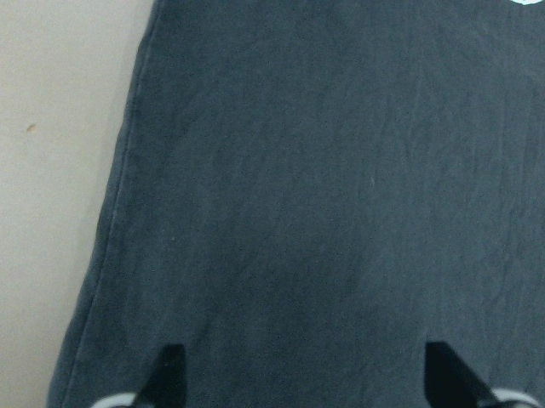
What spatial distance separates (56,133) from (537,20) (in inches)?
15.78

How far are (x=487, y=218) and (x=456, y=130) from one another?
2.84 inches

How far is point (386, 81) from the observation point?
0.955 ft

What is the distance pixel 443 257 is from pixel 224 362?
169 millimetres

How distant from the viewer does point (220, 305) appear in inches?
9.17

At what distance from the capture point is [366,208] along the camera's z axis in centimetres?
27.2

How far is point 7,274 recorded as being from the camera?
199mm

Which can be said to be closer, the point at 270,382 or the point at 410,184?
the point at 270,382

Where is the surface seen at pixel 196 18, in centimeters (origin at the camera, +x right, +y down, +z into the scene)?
(-4.7, -11.7, 24.5)

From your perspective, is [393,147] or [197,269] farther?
[393,147]

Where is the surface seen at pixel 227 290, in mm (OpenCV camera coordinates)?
(-27, 50, 235)

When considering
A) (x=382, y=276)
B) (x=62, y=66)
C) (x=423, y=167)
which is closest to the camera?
(x=62, y=66)

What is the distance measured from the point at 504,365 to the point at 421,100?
20.4 centimetres

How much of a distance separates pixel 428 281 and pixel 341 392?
0.096 m

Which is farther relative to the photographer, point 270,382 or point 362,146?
point 362,146

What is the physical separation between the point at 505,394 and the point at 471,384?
0.227m

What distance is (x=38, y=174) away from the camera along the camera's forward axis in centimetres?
21.0

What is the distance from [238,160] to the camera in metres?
0.247

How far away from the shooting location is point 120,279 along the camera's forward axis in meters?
0.215

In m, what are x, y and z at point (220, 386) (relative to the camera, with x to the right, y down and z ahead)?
(-0.031, 0.104, 0.229)

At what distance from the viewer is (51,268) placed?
0.205 meters

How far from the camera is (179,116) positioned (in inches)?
9.39

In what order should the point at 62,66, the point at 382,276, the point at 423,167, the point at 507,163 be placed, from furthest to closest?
the point at 507,163
the point at 423,167
the point at 382,276
the point at 62,66
